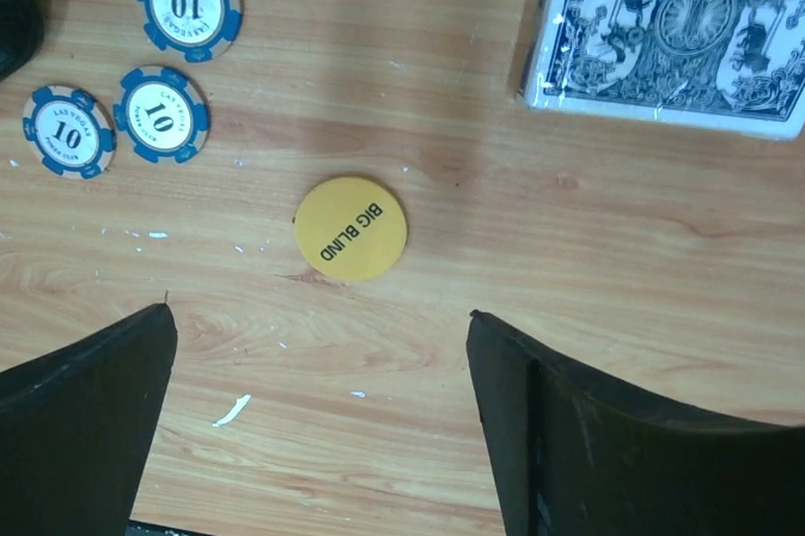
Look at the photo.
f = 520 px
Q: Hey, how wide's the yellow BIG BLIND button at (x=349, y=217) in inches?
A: Approx. 1.9 inches.
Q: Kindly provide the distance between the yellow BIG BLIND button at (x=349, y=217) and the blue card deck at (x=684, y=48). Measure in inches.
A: Approx. 5.1 inches.
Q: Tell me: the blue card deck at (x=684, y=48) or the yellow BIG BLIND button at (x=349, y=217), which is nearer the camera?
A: The blue card deck.
